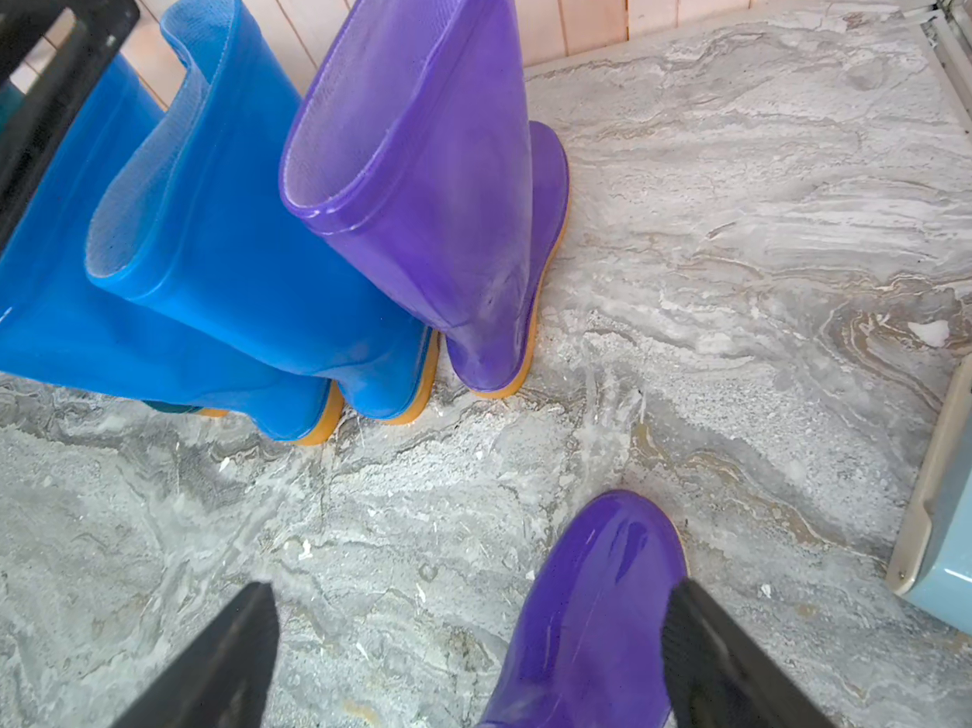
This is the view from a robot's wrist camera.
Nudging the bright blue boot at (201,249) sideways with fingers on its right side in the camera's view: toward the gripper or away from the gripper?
away from the gripper
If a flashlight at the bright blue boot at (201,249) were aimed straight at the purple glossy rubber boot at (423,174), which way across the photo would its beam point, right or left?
right
